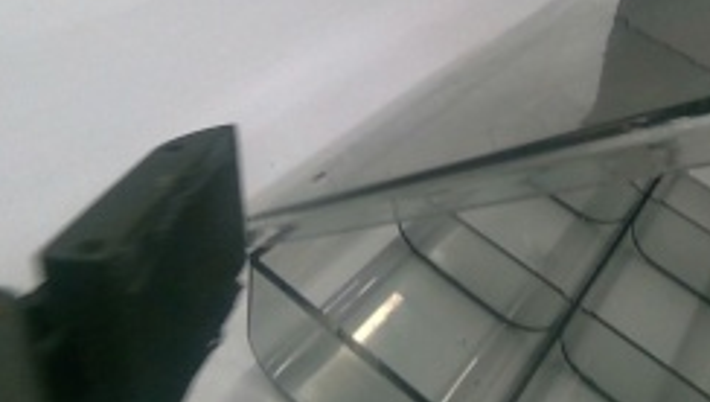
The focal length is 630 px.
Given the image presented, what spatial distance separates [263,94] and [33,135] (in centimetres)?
7.7

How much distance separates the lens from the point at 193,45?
0.256m

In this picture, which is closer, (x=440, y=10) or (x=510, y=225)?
(x=510, y=225)

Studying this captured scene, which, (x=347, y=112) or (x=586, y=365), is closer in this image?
(x=586, y=365)

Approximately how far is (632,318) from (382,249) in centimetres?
8.3

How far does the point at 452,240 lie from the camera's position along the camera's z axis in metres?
0.210

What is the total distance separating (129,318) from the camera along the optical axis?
0.233 feet

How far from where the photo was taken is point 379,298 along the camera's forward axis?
190 millimetres

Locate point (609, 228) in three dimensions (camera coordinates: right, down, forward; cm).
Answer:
(9.3, 1.0, 22.3)

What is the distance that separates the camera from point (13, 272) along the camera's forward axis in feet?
0.590

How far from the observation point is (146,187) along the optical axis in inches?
3.28

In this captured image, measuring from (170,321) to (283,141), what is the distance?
0.153 m

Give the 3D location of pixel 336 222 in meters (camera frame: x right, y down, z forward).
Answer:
(-0.004, 0.005, 0.146)

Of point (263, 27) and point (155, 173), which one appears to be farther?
point (263, 27)

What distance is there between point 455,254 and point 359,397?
5.8 centimetres

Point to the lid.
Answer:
(679, 77)

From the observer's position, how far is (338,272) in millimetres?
195

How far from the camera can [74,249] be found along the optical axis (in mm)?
71
